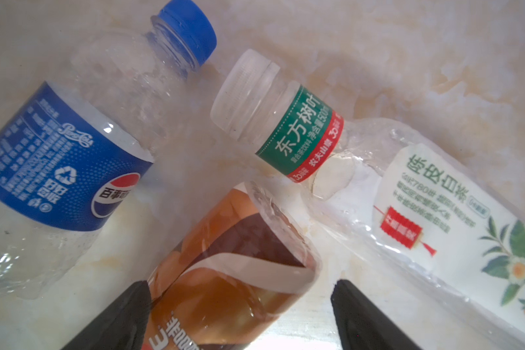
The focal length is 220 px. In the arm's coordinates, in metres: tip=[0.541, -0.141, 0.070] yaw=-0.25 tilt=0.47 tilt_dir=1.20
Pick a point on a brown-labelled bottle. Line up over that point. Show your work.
Brown-labelled bottle: pixel (228, 272)
Spot straight below the gripper: (238, 296)
Gap right in the picture: about -0.004 m
Gap up in the picture: about 0.011 m
Picture right, in the arm's axes = (cos(yaw), sin(yaw)) = (cos(-0.25), sin(-0.25)) = (0.969, -0.247)
Picture up, in the arm's axes = (-sin(yaw), cos(yaw)) = (0.247, 0.969)
Move = gap right * picture right + gap up * picture up = -0.004 * (0.969, -0.247) + 0.011 * (0.247, 0.969) = (-0.001, 0.012) m
New position = tip + move = (0.541, -0.141) + (-0.001, 0.012) = (0.540, -0.129) m
Distance to move = sqrt((-0.001)^2 + 0.012^2) = 0.012 m
Lined up before the move (within 0.02 m)? 0.012 < 0.02, so yes
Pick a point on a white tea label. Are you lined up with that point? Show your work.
White tea label: pixel (432, 227)
Spot straight below the gripper: (238, 296)
Gap right in the picture: about 0.084 m
Gap up in the picture: about 0.027 m
Picture right, in the arm's axes = (cos(yaw), sin(yaw)) = (cos(-0.25), sin(-0.25)) = (0.969, -0.247)
Picture up, in the arm's axes = (-sin(yaw), cos(yaw)) = (0.247, 0.969)
Move = gap right * picture right + gap up * picture up = 0.084 * (0.969, -0.247) + 0.027 * (0.247, 0.969) = (0.088, 0.005) m
New position = tip + move = (0.541, -0.141) + (0.088, 0.005) = (0.629, -0.136) m
Distance to move = sqrt(0.088^2 + 0.005^2) = 0.088 m
Lined up (within 0.02 m)? 0.088 >= 0.02, so no
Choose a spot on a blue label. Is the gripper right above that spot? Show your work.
Blue label: pixel (59, 173)
Spot straight below the gripper: (238, 296)
Gap right in the picture: about -0.072 m
Gap up in the picture: about 0.050 m
Picture right, in the arm's axes = (cos(yaw), sin(yaw)) = (cos(-0.25), sin(-0.25)) = (0.969, -0.247)
Picture up, in the arm's axes = (-sin(yaw), cos(yaw)) = (0.247, 0.969)
Move = gap right * picture right + gap up * picture up = -0.072 * (0.969, -0.247) + 0.050 * (0.247, 0.969) = (-0.057, 0.066) m
New position = tip + move = (0.541, -0.141) + (-0.057, 0.066) = (0.484, -0.075) m
Distance to move = sqrt((-0.057)^2 + 0.066^2) = 0.087 m
Lined up (within 0.02 m)? 0.087 >= 0.02, so no
